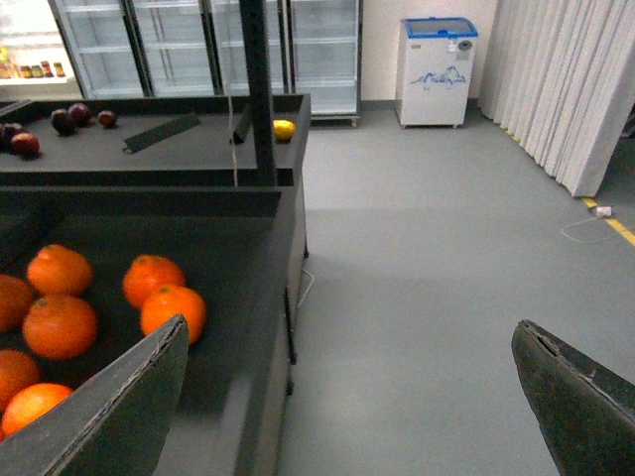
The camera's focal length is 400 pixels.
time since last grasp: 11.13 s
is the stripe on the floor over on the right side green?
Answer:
no, it's yellow
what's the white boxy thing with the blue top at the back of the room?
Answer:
looks like a small freezer
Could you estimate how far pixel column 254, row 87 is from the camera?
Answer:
roughly 786 mm
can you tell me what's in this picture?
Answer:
a robot gripper's view of a shop-like room with round orange produce on a dark display stand, a grey floor, and glass-fronted shelves and a white appliance at the back.
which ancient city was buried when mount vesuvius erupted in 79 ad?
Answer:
pompeii
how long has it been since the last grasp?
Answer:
it's been 11.13 seconds since the last grasp.
